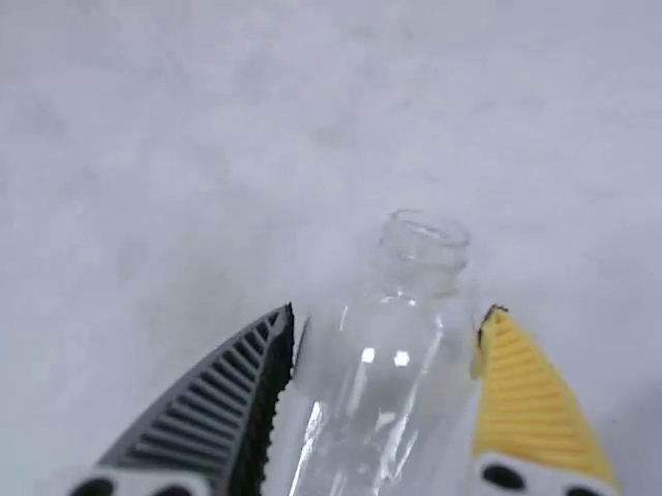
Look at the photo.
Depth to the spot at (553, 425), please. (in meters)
Estimated at 0.088 m.
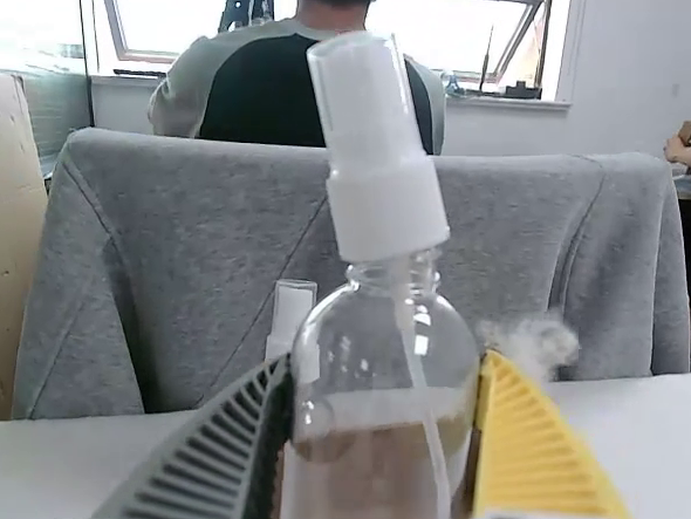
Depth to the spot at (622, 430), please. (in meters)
Estimated at 0.391 m.
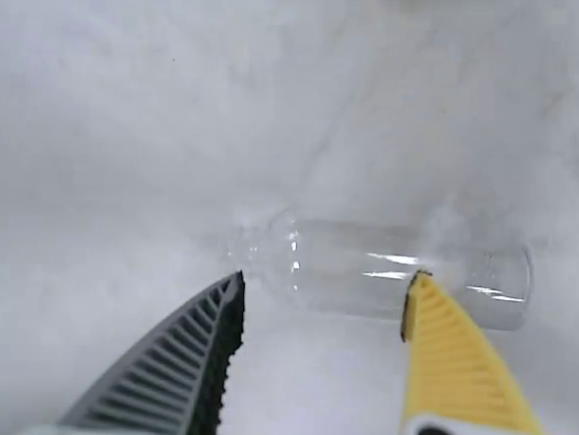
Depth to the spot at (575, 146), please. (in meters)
Estimated at 0.190 m.
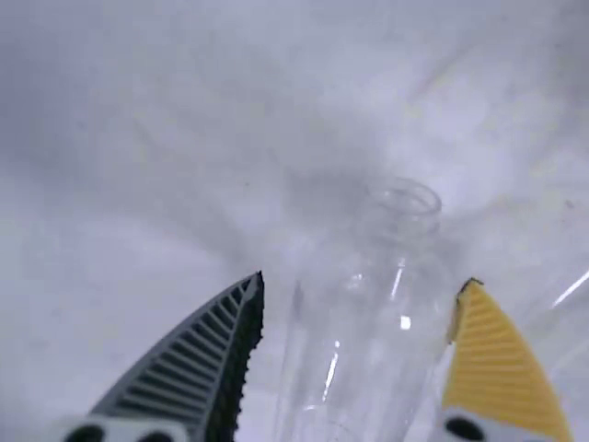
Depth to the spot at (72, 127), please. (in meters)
Estimated at 0.113 m.
